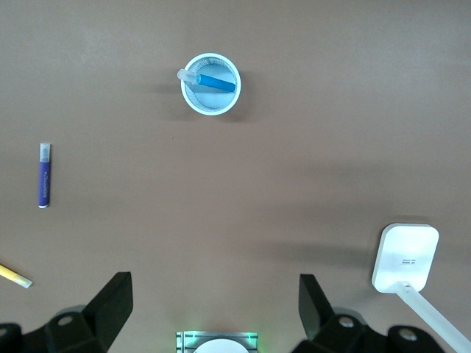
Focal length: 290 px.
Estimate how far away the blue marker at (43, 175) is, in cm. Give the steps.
Real size ≈ 12.9 cm
Opposite edges: (43, 207), (45, 143)
Apparent size = sqrt((45 - 43)^2 + (207 - 143)^2) = 64 px
Distance = focal length * real size / apparent size = 290 * 12.9 / 64 = 58.5 cm
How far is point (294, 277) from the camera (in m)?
0.640
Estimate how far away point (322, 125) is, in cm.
54.7
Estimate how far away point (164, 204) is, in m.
0.581
